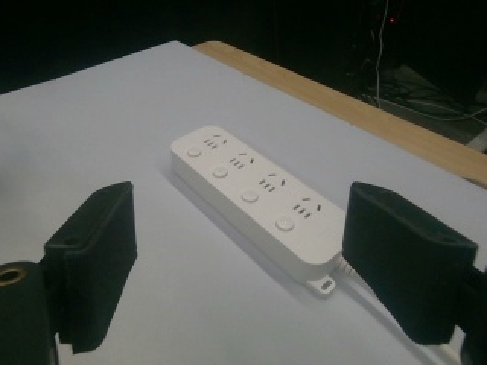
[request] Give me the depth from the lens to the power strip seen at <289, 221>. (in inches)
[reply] 10.9
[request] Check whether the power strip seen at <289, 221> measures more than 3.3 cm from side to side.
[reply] Yes.
